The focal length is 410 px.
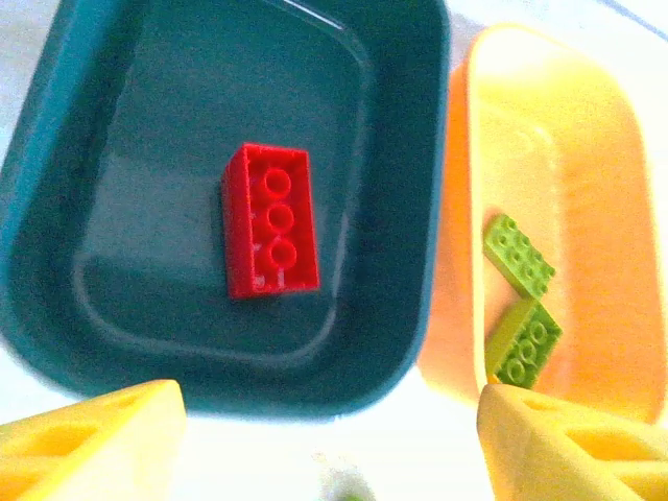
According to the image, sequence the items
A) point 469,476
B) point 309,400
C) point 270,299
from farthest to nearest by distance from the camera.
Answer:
1. point 469,476
2. point 270,299
3. point 309,400

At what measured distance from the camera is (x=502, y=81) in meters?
0.285

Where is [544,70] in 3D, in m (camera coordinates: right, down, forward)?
(0.148, -0.125, 0.277)

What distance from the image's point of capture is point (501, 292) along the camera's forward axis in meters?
0.288

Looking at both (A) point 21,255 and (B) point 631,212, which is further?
(B) point 631,212

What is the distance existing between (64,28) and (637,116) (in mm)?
339

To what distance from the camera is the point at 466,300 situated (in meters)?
0.201

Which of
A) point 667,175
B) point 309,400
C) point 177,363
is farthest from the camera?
point 667,175

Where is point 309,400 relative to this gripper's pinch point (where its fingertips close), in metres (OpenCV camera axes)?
(-0.008, 0.024, 0.070)

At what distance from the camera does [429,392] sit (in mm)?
254

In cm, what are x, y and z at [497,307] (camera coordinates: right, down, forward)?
(11.8, 3.7, 28.3)

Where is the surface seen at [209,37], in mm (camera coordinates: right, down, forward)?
(-66, -121, 227)

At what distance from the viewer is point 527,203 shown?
12.35 inches

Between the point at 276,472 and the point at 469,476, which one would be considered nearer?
the point at 276,472

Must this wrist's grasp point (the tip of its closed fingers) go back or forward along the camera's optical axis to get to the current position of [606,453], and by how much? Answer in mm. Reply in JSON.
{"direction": "back", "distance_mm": 23}

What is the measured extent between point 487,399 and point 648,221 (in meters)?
0.262

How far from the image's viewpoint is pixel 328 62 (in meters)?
0.257

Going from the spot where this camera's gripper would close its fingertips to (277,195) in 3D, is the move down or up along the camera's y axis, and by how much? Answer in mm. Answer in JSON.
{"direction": "up", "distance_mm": 60}

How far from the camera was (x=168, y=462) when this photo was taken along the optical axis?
87 mm

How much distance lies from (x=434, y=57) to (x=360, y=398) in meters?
0.177

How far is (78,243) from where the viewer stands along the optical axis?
18.1 centimetres

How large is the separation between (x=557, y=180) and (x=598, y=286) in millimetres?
91

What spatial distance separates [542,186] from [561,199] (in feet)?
0.064

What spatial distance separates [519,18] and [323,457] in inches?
15.10

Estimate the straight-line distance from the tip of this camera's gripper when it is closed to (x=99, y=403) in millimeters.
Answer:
47

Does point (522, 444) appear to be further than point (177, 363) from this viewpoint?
No

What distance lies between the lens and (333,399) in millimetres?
166
